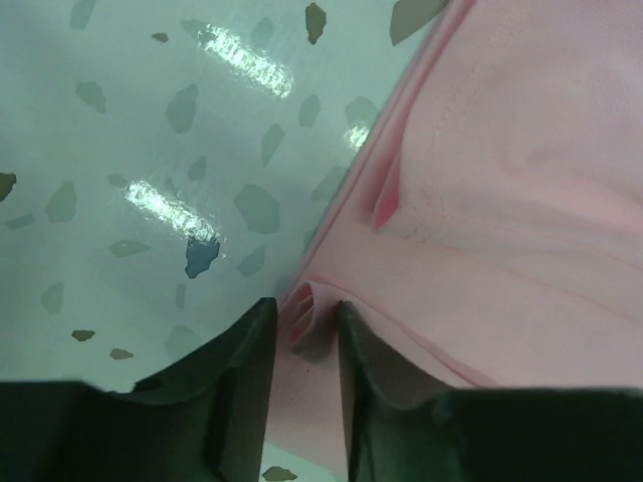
### What is the distance between the camera and pixel (523,333)?
Seen from the camera, pixel (523,333) lies at a depth of 166 millimetres.

### Estimate how far from the lens pixel (483,238) is.
In camera coordinates, pixel (483,238) has a depth of 154 millimetres.

### Is pixel (294,93) less than 300 millimetres away from where the picture was taken?
yes

